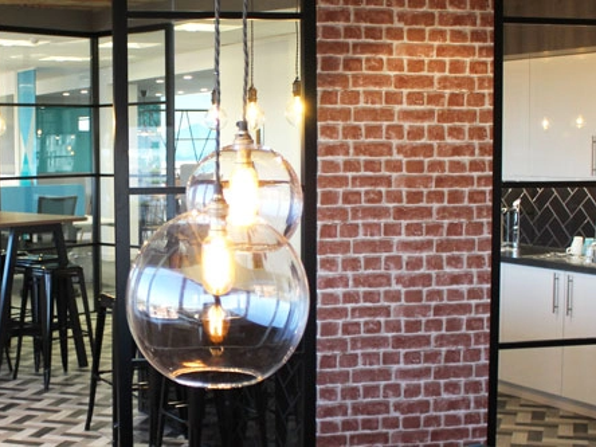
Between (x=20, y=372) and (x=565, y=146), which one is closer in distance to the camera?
(x=565, y=146)

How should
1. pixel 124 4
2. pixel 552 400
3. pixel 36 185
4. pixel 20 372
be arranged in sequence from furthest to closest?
pixel 36 185, pixel 20 372, pixel 552 400, pixel 124 4

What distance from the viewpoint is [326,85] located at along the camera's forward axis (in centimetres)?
465

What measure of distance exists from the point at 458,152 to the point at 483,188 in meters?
0.20

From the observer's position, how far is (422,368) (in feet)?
16.1

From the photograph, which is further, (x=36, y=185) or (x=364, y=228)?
(x=36, y=185)

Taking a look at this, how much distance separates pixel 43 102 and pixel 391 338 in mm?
5443

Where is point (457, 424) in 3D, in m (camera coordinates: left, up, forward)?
(-0.69, -0.88, 5.01)

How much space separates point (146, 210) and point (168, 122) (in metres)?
0.58

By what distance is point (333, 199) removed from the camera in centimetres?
471

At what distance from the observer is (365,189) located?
15.6ft

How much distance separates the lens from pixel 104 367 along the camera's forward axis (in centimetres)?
766

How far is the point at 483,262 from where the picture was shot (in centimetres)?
495

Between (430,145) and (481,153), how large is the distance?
237 mm

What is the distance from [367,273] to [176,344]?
3.16 meters

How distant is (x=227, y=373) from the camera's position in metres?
1.71

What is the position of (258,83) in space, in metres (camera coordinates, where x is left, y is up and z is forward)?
(0.17, 0.60, 4.81)

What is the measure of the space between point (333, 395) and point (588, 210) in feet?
4.80

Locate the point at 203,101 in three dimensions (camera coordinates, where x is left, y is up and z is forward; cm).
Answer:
(42, 55, 501)

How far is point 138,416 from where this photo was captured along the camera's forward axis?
236 inches

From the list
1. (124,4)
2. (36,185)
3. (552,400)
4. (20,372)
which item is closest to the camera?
(124,4)

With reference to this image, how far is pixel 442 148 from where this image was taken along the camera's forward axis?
4850 millimetres

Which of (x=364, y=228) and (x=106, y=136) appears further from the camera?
(x=106, y=136)
